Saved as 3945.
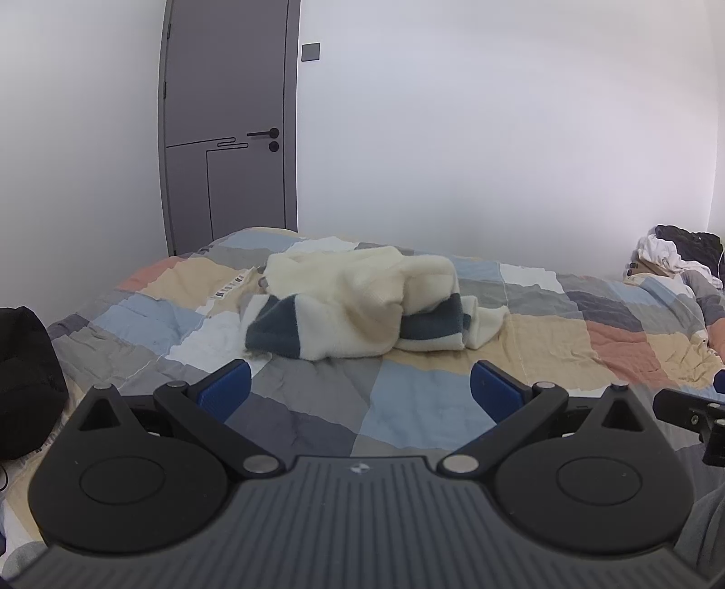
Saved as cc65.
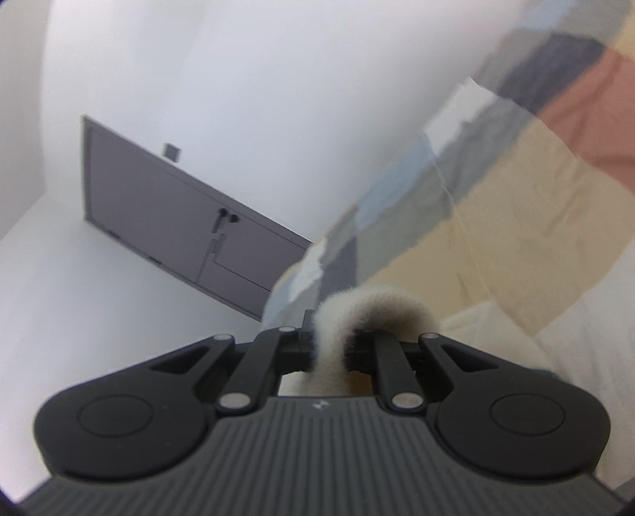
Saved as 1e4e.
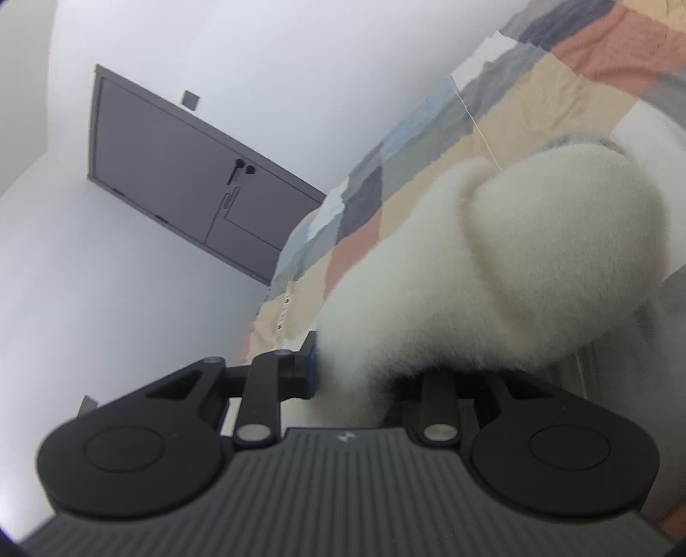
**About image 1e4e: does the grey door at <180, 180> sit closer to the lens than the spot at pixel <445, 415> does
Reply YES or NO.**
NO

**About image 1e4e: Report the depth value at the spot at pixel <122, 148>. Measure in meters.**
1.6

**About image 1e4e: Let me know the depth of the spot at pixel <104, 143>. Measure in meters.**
1.5

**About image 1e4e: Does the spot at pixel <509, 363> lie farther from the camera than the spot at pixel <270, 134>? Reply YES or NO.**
NO

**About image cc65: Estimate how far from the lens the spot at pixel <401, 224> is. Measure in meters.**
0.5

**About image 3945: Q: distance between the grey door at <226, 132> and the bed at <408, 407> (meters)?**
1.7

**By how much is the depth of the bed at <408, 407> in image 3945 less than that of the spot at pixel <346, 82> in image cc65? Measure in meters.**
0.6

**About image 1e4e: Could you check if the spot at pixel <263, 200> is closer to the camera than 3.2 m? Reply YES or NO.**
YES

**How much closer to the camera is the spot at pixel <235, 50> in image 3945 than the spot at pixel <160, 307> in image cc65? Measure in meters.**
0.5

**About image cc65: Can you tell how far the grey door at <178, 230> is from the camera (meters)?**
1.8

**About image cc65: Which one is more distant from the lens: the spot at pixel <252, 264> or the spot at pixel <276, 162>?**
spot at pixel <252, 264>

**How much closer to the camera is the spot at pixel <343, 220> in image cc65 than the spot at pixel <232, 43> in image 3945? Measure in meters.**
0.5

